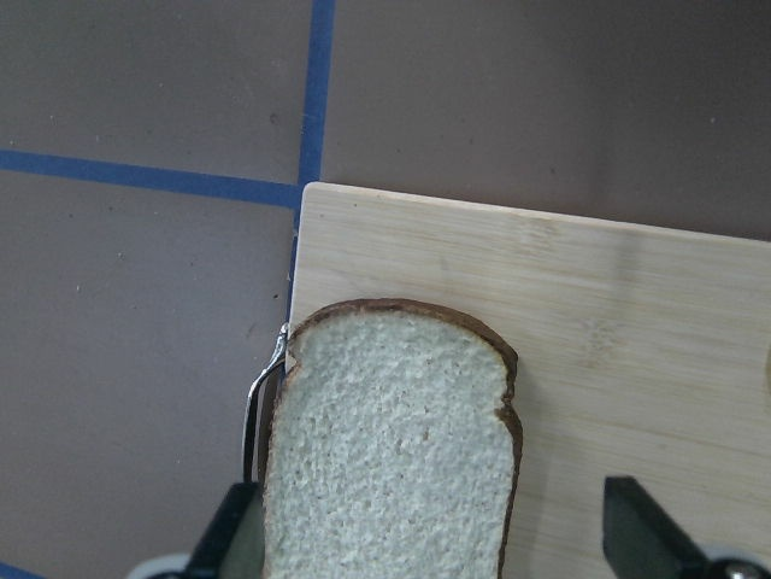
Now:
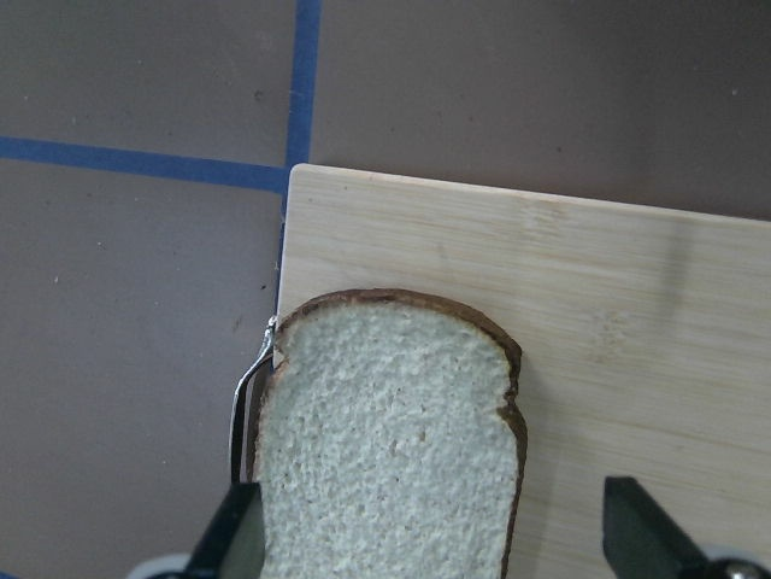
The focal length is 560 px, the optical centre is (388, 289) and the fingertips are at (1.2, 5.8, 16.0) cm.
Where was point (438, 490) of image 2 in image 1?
[440, 486]
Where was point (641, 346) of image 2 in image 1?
[627, 353]
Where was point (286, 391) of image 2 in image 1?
[298, 393]
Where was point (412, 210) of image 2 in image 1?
[417, 226]
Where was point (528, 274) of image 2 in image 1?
[524, 285]
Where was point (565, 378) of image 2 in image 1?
[558, 381]
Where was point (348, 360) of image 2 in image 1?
[357, 364]
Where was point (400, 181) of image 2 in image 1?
[406, 199]
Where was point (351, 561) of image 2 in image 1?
[357, 553]
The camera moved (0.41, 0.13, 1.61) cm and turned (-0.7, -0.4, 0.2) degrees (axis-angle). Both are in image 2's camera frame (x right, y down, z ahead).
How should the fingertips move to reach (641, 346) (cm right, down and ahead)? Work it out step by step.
Match in image 1: (627, 353)
Lens distortion: small
Without the rotation = (627, 353) rotated by (0.7, 0.4, -0.2) degrees = (632, 345)
Disparity in x = 632 - 641 = -9 px, too small to triangulate
Depth by eye ~ 19.0 cm
Right of the camera = (x - centre x) * depth / focal length = (641 - 388) * 19.0 / 560 = 8.6 cm
Down from the camera = (y - centre y) * depth / focal length = (346 - 289) * 19.0 / 560 = 1.9 cm
From the fingertips = (right, down, depth) - fingertips = (8.6, 1.9, 19.0) - (1.2, 5.8, 16.0) = (7.4, -3.9, 3.0) cm
Would the fingertips close on that exact spot? no
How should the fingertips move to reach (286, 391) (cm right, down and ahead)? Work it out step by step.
Match in image 1: (298, 393)
Lens distortion: small
Without the rotation = (298, 393) rotated by (0.7, 0.4, -0.2) degrees = (303, 386)
Disparity in x = 303 - 286 = 17 px
Pixels from centre = 303 - 388 = -85 px
Depth = (focal length * move right - pixels from centre * move ahead) / disparity = (560 * 0.41 - (-85) * 1.61) / 17 = (229.6 - (-136.85)) / 17 = 366.45 / 17 = 21.6 cm
Right of the camera = (x - centre x) * depth / focal length = (286 - 388) * 21.6 / 560 = -3.9 cm
Down from the camera = (y - centre y) * depth / focal length = (391 - 289) * 21.6 / 560 = 3.9 cm
From the fingertips = (right, down, depth) - fingertips = (-3.9, 3.9, 21.6) - (1.2, 5.8, 16.0) = (-5.1, -1.9, 5.6) cm
Would the fingertips close on that exact spot? no
